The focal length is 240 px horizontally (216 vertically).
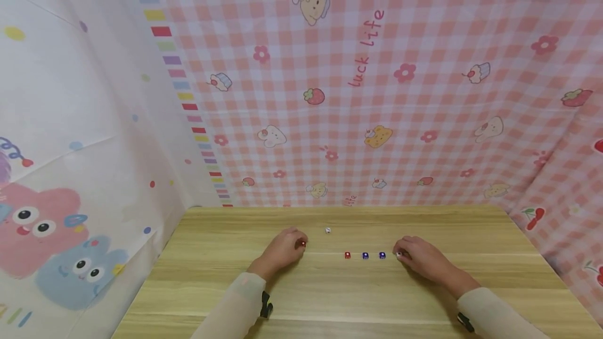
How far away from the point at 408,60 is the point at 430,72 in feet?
0.176

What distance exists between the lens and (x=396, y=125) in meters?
0.547

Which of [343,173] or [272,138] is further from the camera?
[343,173]

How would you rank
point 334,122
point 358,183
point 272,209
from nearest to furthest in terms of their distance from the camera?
point 334,122 < point 358,183 < point 272,209

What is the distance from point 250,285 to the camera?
0.465 metres

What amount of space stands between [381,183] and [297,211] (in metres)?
0.281

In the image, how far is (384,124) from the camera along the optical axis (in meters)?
0.549

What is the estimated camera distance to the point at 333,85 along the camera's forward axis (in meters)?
0.489

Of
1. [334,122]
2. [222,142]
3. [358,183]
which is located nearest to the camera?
[334,122]

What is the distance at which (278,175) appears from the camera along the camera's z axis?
2.238 feet

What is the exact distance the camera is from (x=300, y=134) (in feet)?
1.888

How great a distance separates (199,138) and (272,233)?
36.2 centimetres

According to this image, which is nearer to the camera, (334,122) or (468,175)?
(334,122)

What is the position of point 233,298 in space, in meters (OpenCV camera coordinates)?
(-0.131, 0.267, 0.436)

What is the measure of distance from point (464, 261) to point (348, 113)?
1.653 ft

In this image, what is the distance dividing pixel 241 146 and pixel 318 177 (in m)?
0.237

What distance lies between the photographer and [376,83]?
0.482 meters

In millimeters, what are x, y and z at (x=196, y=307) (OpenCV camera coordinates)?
(-248, 355, 545)

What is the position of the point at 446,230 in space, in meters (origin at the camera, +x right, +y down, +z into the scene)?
(0.403, 0.193, 0.664)

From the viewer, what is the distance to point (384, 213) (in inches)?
28.78

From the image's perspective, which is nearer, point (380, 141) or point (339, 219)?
point (380, 141)

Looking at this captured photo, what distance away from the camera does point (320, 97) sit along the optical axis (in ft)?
1.666

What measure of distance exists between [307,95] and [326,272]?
47.1cm
